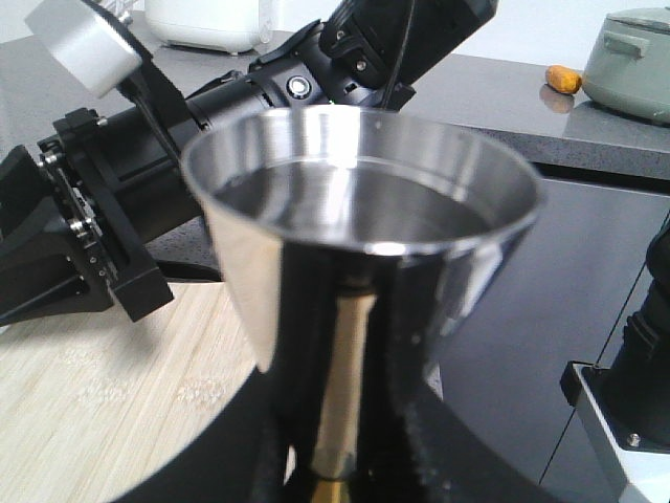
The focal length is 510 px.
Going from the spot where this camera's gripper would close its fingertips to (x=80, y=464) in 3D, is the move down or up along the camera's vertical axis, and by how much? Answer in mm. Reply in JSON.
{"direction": "down", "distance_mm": 54}

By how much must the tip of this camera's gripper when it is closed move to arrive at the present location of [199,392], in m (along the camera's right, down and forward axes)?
(-0.060, 0.039, 0.113)

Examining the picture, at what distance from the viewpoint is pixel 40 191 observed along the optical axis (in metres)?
0.257

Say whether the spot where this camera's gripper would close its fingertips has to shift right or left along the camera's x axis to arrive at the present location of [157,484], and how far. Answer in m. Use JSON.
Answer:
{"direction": "left", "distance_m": 0.019}

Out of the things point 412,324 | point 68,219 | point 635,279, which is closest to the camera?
point 412,324

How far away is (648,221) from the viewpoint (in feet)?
2.329

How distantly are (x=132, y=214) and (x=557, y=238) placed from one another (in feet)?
2.118

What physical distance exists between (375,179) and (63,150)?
0.185 meters

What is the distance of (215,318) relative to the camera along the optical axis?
274 millimetres

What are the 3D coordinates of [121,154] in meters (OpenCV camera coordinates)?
(-0.099, -0.035, 0.241)

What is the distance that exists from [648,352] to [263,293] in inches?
15.07

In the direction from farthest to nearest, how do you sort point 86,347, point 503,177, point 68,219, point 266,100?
1. point 266,100
2. point 86,347
3. point 68,219
4. point 503,177

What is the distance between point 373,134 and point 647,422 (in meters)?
0.376

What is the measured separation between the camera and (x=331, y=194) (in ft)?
0.372

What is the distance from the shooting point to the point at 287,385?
7.4cm

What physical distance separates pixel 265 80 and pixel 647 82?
0.727m

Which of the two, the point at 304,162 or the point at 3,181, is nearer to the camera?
the point at 304,162

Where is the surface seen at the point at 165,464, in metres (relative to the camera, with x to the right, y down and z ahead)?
(-0.020, 0.028, 0.062)

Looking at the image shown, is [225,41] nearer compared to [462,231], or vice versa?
[462,231]

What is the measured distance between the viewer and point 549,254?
754 mm

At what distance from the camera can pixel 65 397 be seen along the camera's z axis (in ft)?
0.719

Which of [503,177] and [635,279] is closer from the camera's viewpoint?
[503,177]

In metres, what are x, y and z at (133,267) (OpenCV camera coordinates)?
(-0.080, 0.015, 0.205)

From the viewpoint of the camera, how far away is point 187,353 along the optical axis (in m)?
0.249

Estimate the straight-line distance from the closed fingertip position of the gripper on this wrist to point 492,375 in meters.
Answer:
0.832

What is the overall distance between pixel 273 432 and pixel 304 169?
0.056m

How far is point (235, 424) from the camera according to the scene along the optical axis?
72 mm
